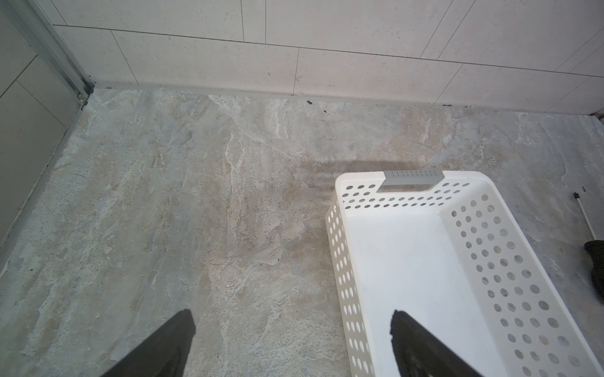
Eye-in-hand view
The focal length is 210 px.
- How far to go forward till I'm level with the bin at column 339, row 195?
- 5.6 inches.
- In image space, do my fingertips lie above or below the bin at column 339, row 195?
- The fingertips appear below the bin at column 339, row 195 in the picture.
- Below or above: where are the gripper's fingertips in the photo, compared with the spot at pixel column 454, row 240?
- In the photo, the gripper's fingertips are below the spot at pixel column 454, row 240.
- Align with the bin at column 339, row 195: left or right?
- Easy: right.
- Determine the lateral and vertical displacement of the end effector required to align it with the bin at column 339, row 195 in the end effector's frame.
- Shift 1.8 inches to the right and 0.9 inches down.
